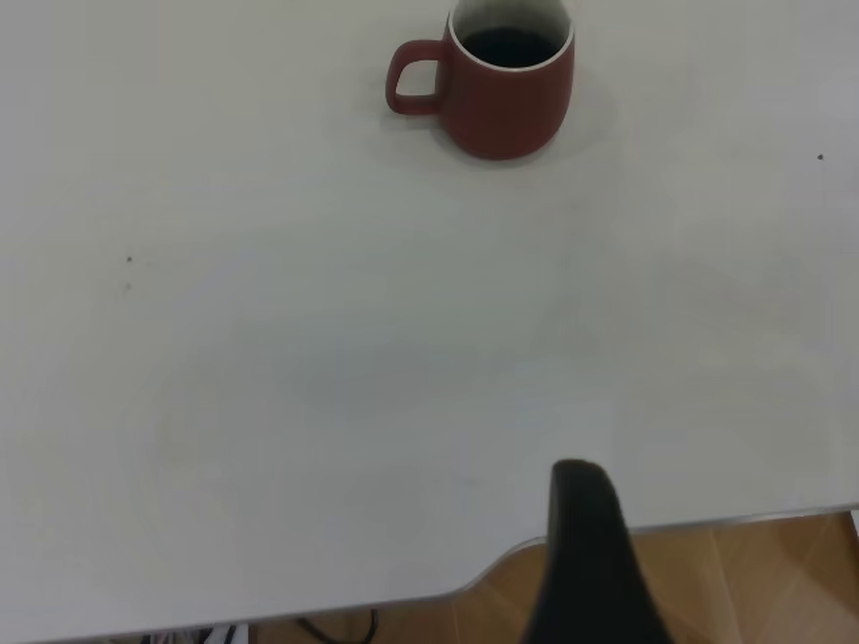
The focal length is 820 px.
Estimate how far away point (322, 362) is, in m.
0.51
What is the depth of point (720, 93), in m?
0.61
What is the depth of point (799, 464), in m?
0.49
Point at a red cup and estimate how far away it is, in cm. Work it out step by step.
Pixel: (508, 85)
Edge pixels: (387, 80), (572, 80)
Span in pixels = 572 − 387 = 185 px
Actual span ≈ 12.2 cm
Distance = focal length × actual span / span in pixels = 820 × 12.2 / 185 = 54.1 cm
